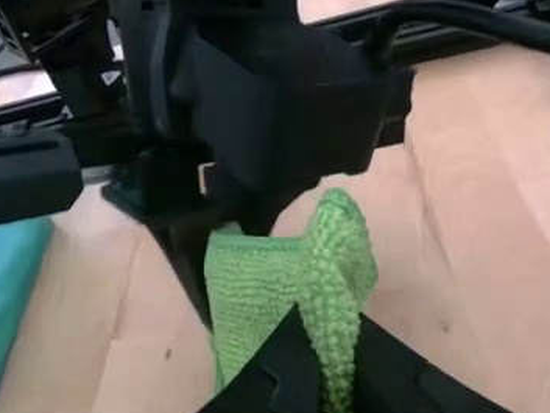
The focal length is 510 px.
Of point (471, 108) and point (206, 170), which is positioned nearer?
point (206, 170)

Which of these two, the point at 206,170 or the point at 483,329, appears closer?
the point at 206,170

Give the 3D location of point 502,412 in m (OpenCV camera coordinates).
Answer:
(0.028, 0.025, 0.061)

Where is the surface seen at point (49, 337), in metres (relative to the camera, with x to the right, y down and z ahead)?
(-0.134, 0.077, 0.291)

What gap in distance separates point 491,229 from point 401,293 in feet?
0.201

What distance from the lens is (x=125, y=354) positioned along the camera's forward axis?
26.8 centimetres

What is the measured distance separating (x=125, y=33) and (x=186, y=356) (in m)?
0.158

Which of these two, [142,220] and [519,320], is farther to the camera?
[519,320]

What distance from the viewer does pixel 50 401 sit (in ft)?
0.847

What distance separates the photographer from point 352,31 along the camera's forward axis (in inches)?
16.74

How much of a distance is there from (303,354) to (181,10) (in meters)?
0.127

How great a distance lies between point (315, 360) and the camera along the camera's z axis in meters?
0.075

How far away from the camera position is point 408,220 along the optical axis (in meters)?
0.285

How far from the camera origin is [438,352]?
224 mm

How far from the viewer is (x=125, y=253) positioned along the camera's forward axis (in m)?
0.327

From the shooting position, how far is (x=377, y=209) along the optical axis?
0.298 m

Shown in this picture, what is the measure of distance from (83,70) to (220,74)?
296 millimetres

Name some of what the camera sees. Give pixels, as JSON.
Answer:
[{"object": "green towel", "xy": [335, 287]}]
